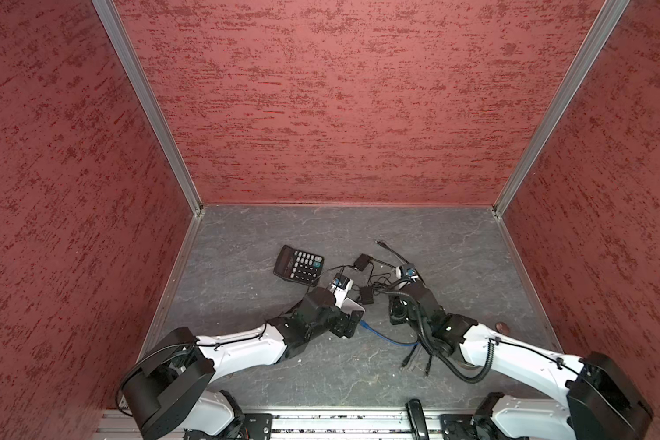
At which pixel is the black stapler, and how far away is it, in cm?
(416, 416), 74.5 cm
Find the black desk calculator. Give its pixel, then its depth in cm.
(293, 265), 103.4 cm
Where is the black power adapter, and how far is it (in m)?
(364, 260), 1.064 m
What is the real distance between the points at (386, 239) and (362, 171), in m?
0.259
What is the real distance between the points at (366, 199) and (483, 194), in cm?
45.5
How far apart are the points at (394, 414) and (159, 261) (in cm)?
83.5
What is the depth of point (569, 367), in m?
0.459
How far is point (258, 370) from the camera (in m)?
0.847
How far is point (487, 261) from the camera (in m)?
1.093
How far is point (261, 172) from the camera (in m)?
1.150
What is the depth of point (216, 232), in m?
1.152
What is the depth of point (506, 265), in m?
1.080
